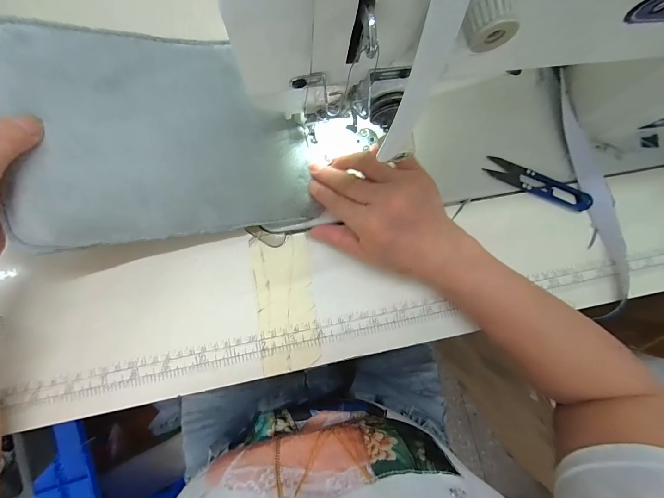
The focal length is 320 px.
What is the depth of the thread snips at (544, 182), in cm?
30.6
